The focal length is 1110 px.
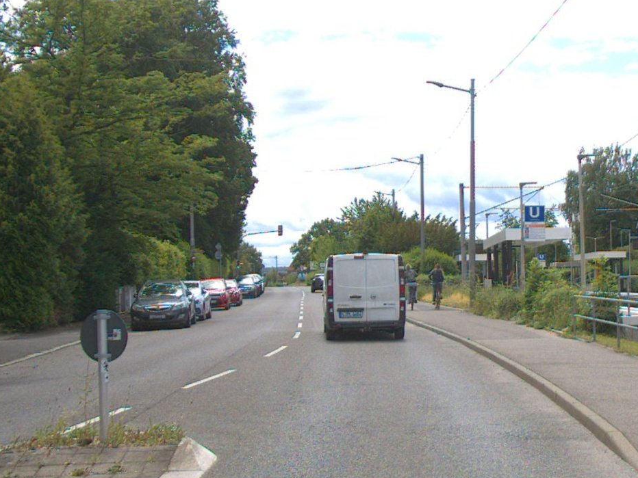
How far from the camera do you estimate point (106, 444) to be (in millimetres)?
9214

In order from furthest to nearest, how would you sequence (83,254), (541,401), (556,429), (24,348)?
(83,254), (24,348), (541,401), (556,429)

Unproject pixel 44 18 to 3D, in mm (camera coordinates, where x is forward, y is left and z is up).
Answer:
(41085, 9669, 7453)

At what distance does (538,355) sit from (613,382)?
4.44 meters

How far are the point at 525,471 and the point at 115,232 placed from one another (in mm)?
36510

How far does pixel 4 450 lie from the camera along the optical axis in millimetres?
10155

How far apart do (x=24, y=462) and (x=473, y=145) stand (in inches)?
1420

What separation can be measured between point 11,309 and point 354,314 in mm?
12423

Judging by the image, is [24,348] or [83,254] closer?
[24,348]

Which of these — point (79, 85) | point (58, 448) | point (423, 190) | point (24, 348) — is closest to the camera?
point (58, 448)

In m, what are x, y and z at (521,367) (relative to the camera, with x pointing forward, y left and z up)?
(16.17, -2.99, -1.82)

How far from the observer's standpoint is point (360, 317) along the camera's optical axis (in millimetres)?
24692

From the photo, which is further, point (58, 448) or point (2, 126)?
point (2, 126)

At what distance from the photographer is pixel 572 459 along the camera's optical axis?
8.90 m

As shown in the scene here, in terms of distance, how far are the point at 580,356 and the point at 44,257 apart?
19.9 m

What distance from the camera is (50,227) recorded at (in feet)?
109

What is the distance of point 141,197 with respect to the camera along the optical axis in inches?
1691

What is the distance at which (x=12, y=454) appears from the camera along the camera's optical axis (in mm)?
8988

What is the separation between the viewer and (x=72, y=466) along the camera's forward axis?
871 centimetres

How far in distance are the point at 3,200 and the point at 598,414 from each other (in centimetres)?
2508

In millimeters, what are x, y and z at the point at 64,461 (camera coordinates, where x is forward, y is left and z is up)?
(8760, 1944, -1638)

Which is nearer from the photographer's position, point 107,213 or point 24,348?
point 24,348

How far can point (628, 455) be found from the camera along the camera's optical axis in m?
8.94
